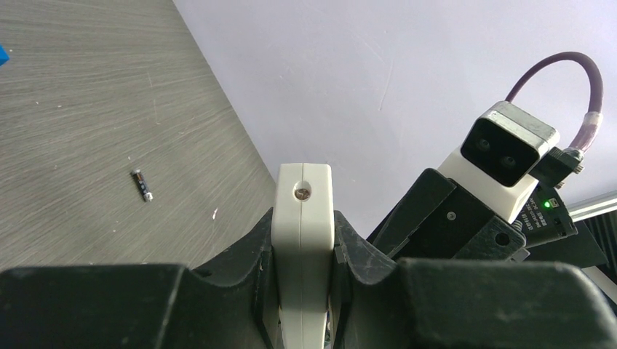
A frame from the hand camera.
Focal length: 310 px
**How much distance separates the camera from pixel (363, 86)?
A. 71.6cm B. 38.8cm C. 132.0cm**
A. 71.6cm

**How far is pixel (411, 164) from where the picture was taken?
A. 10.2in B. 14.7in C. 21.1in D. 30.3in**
D. 30.3in

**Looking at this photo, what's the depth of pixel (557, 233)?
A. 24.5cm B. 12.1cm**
A. 24.5cm

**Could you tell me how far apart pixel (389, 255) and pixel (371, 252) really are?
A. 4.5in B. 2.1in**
A. 4.5in

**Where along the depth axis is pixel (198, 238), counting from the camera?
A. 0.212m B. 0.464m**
B. 0.464m

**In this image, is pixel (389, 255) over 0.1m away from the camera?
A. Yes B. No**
A. Yes

